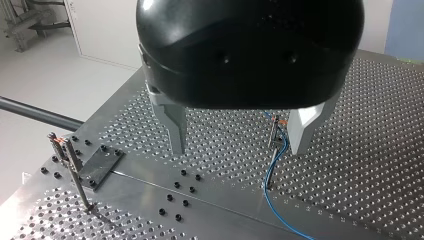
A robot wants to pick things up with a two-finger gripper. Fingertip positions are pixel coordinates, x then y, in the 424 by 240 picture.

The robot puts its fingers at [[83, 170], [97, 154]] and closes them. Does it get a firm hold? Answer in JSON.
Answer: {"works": false, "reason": "misses"}

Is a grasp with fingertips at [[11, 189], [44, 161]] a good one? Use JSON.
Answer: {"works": false, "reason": "misses"}

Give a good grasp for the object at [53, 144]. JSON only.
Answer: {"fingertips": [[57, 161], [73, 145]]}

